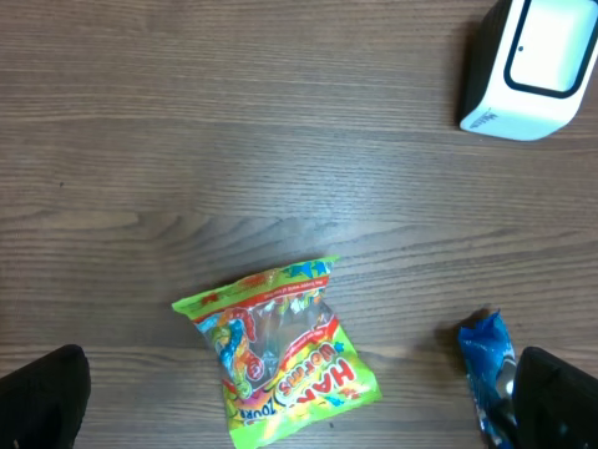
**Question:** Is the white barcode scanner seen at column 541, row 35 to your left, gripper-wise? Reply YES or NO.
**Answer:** NO

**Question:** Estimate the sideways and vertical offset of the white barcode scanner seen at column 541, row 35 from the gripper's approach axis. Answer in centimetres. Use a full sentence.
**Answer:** The sideways and vertical offset from the gripper's axis to the white barcode scanner seen at column 541, row 35 is 20.6 centimetres right and 6.8 centimetres up.

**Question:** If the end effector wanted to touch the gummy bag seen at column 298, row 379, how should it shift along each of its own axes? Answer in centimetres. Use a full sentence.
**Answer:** Using the gripper's own axes, the move from the fingertips to the gummy bag seen at column 298, row 379 is 0.2 centimetres right, 20.5 centimetres down and 18.9 centimetres forward.

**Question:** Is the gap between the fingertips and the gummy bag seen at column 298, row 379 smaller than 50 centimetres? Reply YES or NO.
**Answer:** YES

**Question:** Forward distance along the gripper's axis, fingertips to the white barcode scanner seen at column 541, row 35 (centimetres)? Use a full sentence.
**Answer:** The forward offset of the white barcode scanner seen at column 541, row 35 from the gripper's fingertips along the approach axis is 30.3 centimetres.

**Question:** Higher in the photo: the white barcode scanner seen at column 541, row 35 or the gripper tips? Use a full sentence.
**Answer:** In the photo, the white barcode scanner seen at column 541, row 35 appears higher than the gripper tips.

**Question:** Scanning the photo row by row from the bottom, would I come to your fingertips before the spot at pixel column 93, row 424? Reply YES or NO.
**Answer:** NO.

